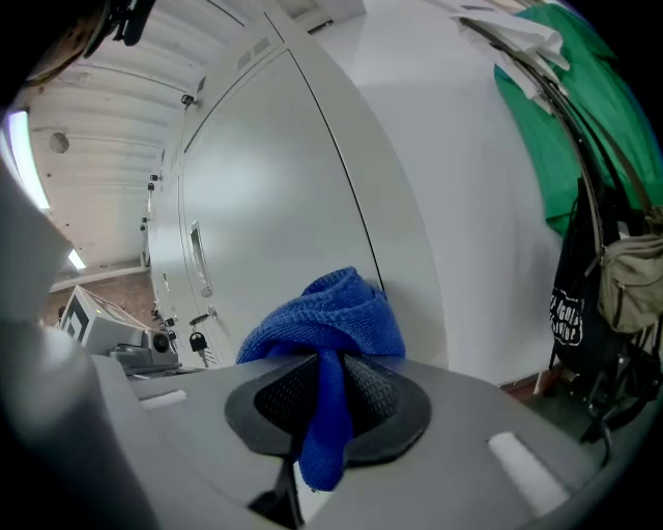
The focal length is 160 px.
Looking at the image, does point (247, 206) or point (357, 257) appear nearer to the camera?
point (357, 257)

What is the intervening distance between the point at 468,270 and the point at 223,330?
27.0 cm

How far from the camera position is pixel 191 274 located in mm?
205

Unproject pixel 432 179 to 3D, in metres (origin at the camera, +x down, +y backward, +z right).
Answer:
(-0.056, -0.081, 0.064)

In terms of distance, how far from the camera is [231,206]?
0.135 metres

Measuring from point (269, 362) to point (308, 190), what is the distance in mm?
111

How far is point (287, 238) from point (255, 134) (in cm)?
11.2

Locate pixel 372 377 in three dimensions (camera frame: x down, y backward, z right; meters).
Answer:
(0.054, -0.066, 0.020)

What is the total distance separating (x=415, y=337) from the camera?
9.7 cm

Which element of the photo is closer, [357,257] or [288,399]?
[288,399]

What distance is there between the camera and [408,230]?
0.089 meters

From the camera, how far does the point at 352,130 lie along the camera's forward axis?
0.293 ft

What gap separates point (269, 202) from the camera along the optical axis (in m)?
0.117

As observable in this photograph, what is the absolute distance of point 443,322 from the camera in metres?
0.088

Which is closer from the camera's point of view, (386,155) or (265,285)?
(386,155)

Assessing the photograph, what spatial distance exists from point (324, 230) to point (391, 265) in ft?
0.160

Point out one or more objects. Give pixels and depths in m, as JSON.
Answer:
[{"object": "blue cloth", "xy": [334, 308], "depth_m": 0.091}]

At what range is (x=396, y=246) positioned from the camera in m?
0.092
